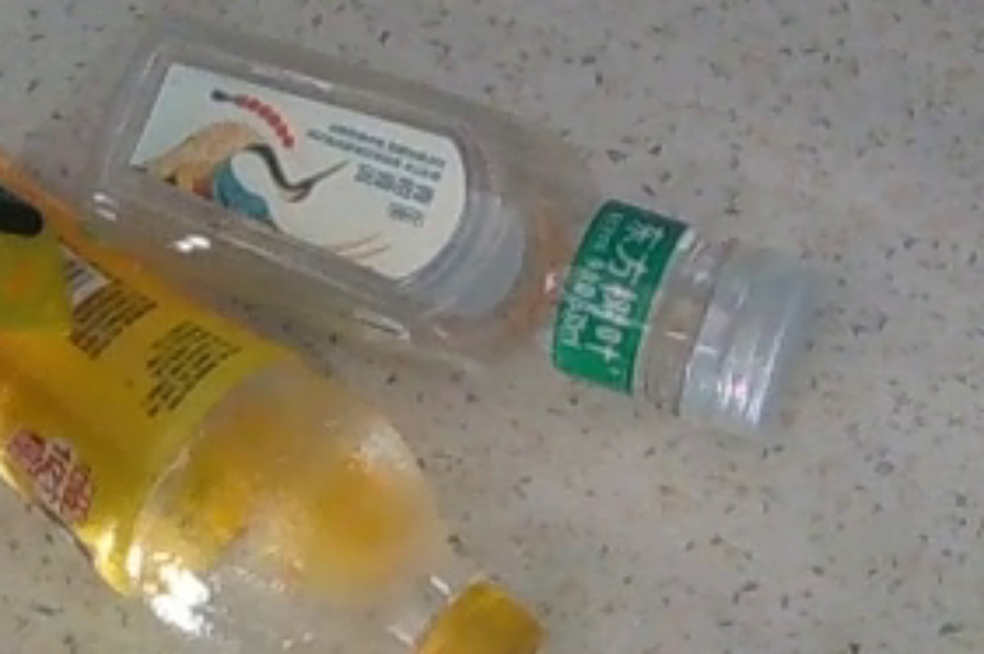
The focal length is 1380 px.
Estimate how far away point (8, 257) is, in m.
0.282
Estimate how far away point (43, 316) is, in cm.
29.5
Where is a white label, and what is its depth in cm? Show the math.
Position in the image: (344, 180)
Opposite edges: (279, 229), (330, 106)
Span in the image = √((330 - 279)² + (229 - 106)²) = 133 px
Real span ≈ 2.8 cm
Depth = focal length × real span / span in the image = 1380 × 2.8 / 133 = 29.1 cm
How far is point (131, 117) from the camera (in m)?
0.307
